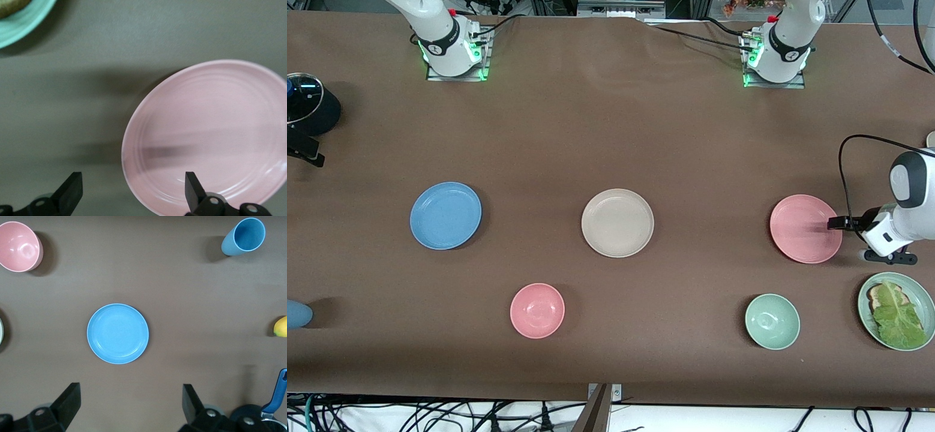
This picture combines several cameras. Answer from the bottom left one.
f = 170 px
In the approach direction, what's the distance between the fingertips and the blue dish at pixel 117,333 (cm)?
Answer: 41.0
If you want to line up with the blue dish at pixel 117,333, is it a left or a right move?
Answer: left
